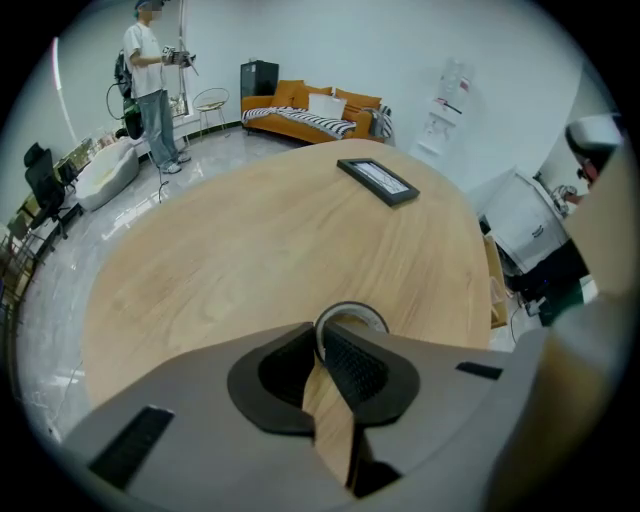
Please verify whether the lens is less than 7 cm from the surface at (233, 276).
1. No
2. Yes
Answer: 1
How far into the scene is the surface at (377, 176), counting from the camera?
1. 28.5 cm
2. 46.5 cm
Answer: 1
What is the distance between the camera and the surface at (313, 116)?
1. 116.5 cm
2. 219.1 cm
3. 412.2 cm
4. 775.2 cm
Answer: 1
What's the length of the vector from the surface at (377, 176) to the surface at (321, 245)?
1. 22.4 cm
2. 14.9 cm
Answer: 1
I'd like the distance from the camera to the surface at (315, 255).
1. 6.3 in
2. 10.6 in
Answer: 1
